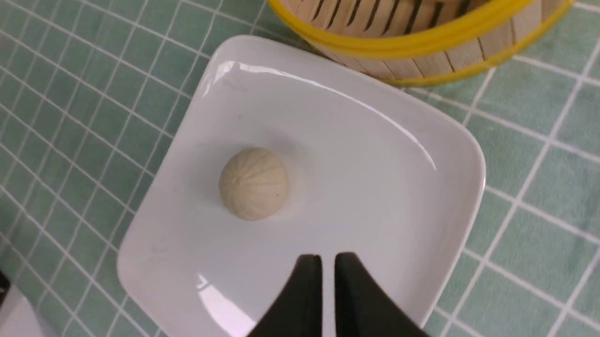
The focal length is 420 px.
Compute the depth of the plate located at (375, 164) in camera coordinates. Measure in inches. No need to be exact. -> About 12 inches
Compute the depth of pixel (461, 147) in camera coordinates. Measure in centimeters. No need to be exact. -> About 27 centimeters
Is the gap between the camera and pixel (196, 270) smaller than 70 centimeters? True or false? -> True
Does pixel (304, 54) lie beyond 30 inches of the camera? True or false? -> False
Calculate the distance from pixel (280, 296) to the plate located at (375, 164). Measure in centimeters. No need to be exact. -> About 22 centimeters
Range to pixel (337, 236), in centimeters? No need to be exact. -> About 31 centimeters
